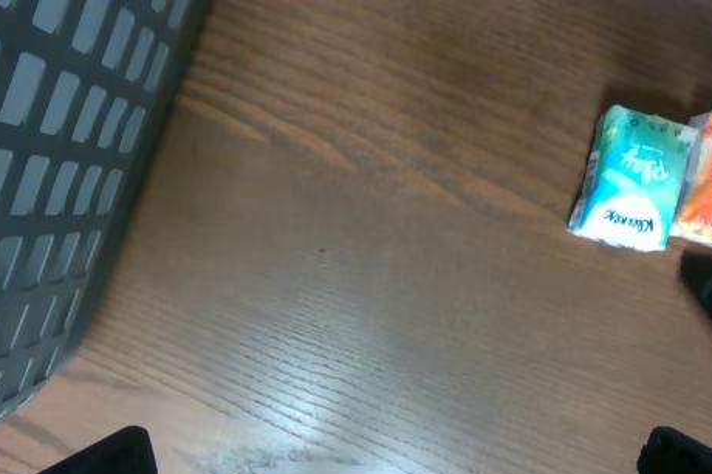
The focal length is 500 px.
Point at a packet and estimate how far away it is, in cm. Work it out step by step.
Location: (638, 161)
Opposite edges: (614, 244), (650, 117)
Span in pixels = √((650 − 614)² + (244 − 117)²) = 132 px
Actual span ≈ 7.4 cm
Depth = focal length × actual span / span in pixels = 500 × 7.4 / 132 = 28.0 cm
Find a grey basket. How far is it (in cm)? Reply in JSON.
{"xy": [36, 82], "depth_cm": 18.2}
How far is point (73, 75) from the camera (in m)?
0.202
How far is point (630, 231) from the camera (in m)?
0.288
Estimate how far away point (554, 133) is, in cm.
31.5
